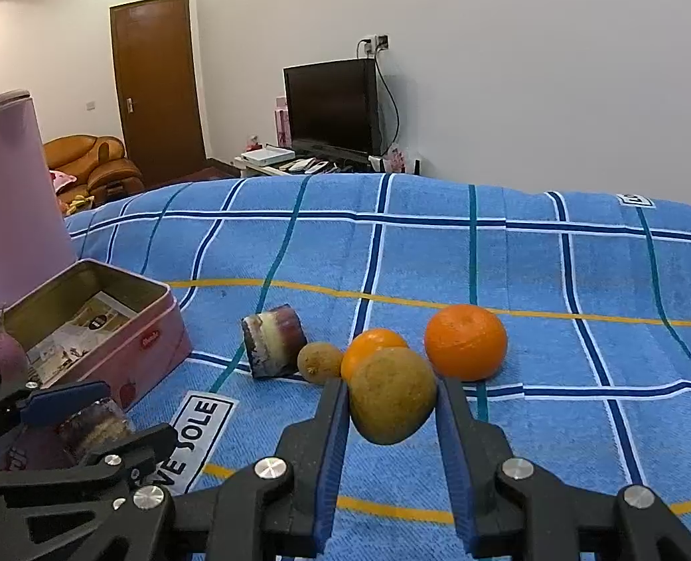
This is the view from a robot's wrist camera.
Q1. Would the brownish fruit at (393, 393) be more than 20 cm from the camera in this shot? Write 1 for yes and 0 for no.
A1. 0

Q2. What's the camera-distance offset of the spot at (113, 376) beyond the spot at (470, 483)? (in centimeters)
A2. approx. 13.7 cm

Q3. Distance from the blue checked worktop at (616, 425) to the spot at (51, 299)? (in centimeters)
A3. approx. 41.8 cm

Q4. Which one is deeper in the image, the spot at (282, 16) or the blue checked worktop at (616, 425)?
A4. the spot at (282, 16)

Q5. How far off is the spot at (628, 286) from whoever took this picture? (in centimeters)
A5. approx. 25.8 cm

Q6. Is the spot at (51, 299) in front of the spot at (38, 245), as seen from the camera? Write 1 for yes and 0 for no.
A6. 1

